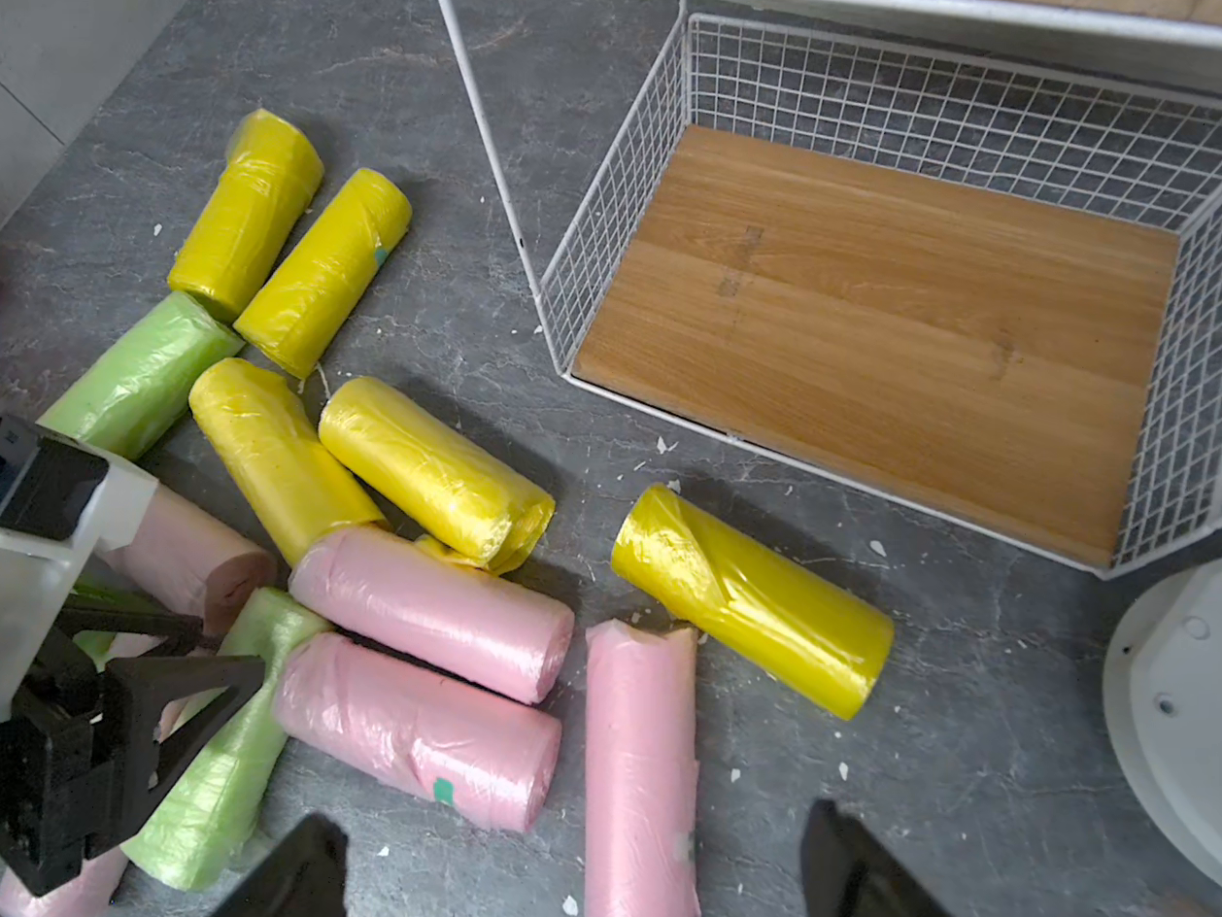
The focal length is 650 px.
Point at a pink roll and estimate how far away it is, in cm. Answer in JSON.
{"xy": [430, 733], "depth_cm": 30.0}
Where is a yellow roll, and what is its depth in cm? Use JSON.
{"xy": [729, 584], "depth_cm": 30.1}
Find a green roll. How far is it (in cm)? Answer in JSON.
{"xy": [204, 819], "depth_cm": 30.7}
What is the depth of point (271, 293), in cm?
41.0
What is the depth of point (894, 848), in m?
0.295
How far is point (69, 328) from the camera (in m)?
0.489
